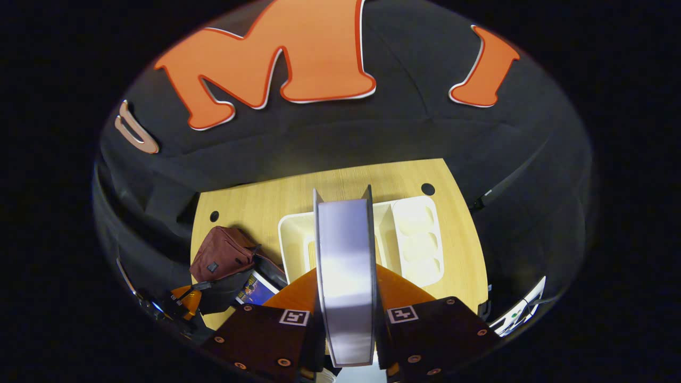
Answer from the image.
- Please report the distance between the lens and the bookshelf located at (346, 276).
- ~10 centimetres
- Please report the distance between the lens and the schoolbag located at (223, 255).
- ~40 centimetres
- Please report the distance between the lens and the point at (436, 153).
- ~52 centimetres
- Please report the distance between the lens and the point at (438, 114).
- ~30 centimetres
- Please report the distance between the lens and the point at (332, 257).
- ~11 centimetres
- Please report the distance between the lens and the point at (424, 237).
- ~34 centimetres
